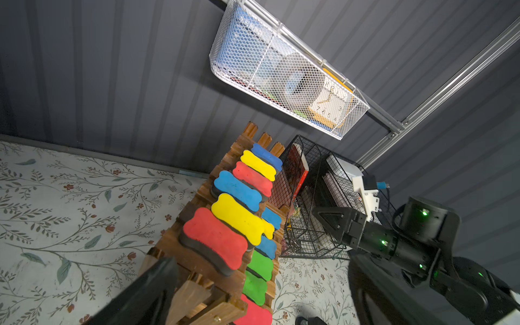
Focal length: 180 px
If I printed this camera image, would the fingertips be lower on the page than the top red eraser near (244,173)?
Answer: yes
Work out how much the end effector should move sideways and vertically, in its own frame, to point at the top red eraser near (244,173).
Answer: 1.8 centimetres to the left and 2.4 centimetres down
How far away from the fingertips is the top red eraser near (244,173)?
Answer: about 13.6 centimetres
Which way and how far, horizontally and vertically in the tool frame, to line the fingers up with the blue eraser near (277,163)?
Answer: 2.6 centimetres to the right and 3.2 centimetres down
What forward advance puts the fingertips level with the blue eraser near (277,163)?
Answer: about 17.4 centimetres
